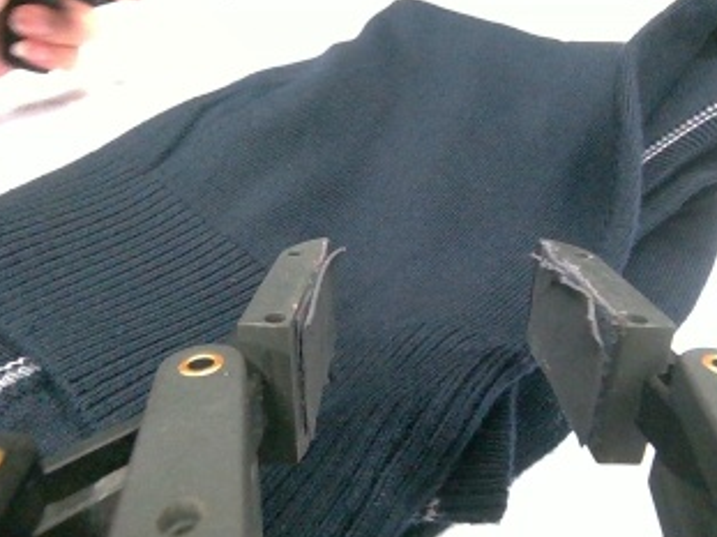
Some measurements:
Give the depth of the sweater at (425, 139) relative to the camera. Use metres. Answer: 0.24
What distance separates the sweater at (425, 139) from point (137, 362) in metres? Answer: 0.16
What's the depth of point (570, 388) in this frame in metres? Answer: 0.09
Would you say point (683, 517) lies more than 0.1m from where the camera is? Answer: No.
What depth would a depth sensor at the camera report for point (485, 107) in metres? Answer: 0.25
Hey, which is nearer the camera, point (602, 395) or point (697, 203)? Answer: point (602, 395)
Looking at this photo, what's the depth of point (630, 268) in metres? Answer: 0.18
Depth to point (137, 362), please. Use metres. Answer: 0.15
